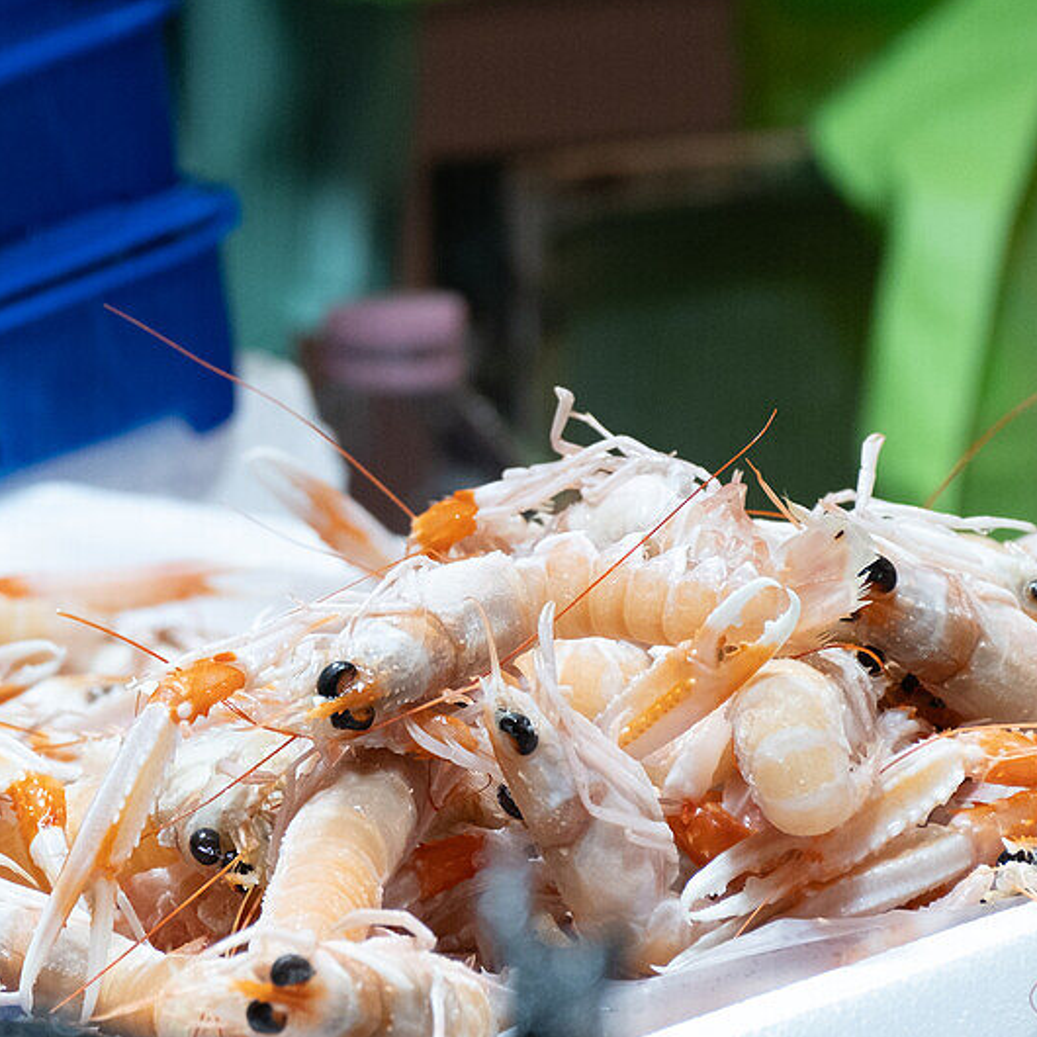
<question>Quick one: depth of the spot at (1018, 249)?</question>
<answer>1.052 m</answer>
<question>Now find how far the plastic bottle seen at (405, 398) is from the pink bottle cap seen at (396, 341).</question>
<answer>0.021 m</answer>
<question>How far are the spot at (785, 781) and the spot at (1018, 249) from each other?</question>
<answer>0.550 m</answer>
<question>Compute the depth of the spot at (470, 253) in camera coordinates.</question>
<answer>1.136 m</answer>
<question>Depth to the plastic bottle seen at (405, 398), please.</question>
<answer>1.028 m</answer>
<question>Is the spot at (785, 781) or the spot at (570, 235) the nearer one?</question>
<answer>the spot at (785, 781)</answer>
